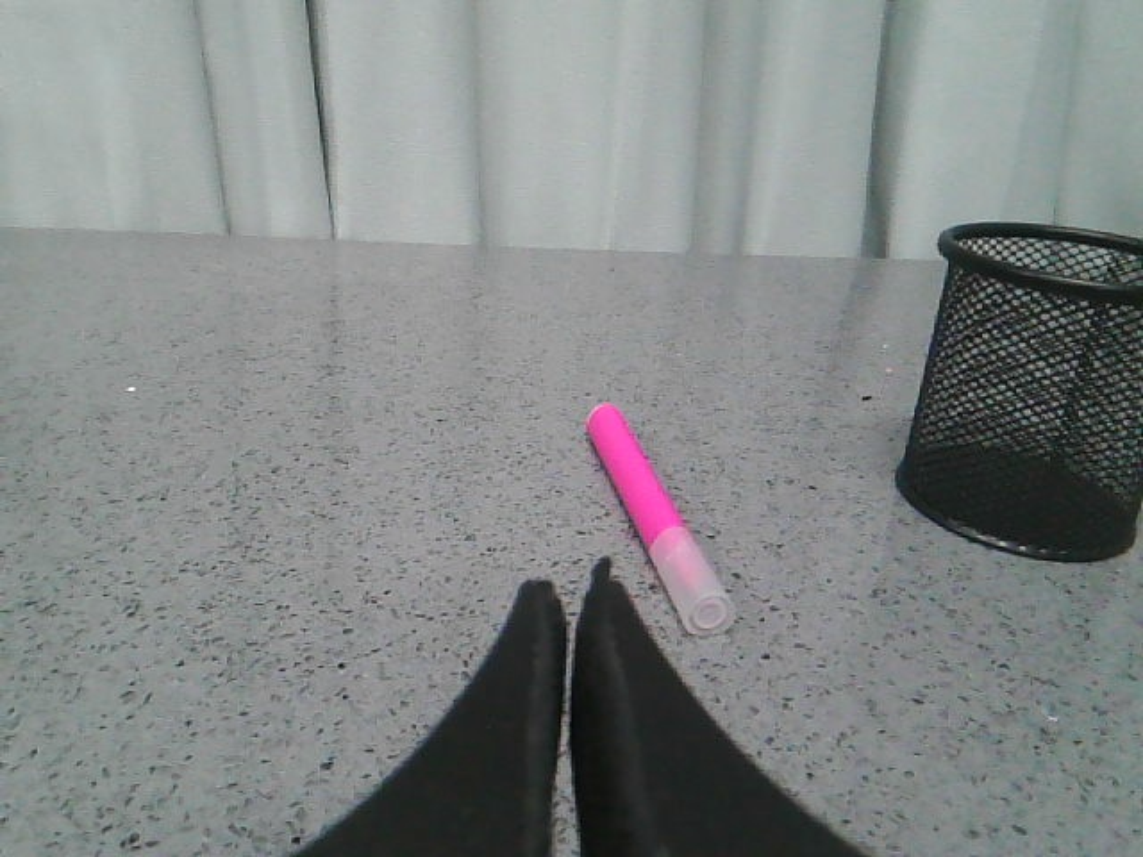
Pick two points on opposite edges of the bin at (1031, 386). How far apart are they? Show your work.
Physical size ≈ 12.5 cm
Opposite edges: (1011, 549), (1055, 227)
Size in the image = √((1055 - 1011)² + (549 - 227)²) = 325 px
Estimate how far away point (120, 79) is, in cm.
57.7
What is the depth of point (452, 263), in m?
0.595
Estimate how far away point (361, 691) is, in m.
0.226
